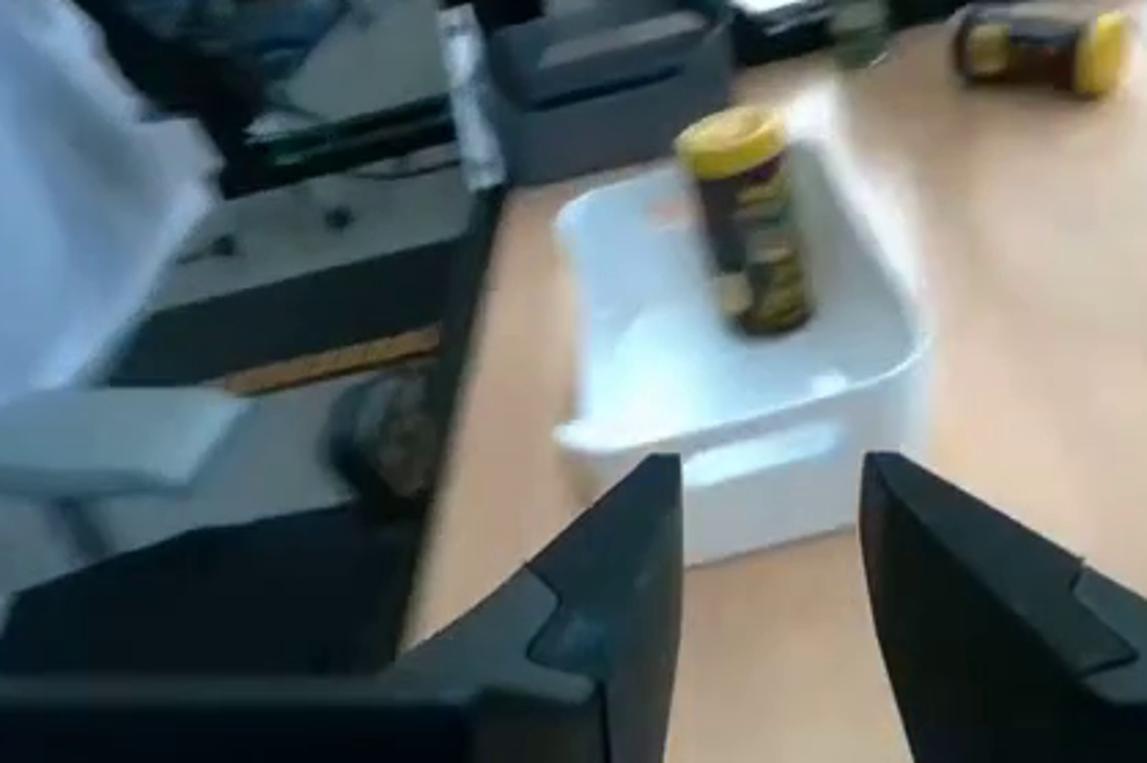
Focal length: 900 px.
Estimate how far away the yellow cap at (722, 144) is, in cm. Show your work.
True size: about 4.8 cm
Edge pixels: (681, 158), (782, 125)
Apparent size = sqrt((782 - 681)^2 + (158 - 125)^2) = 106 px
Distance from the camera = focal length * true size / apparent size = 900 * 4.8 / 106 = 40.8 cm
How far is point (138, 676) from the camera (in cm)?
57.1
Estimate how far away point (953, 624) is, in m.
0.08
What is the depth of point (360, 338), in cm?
225.2
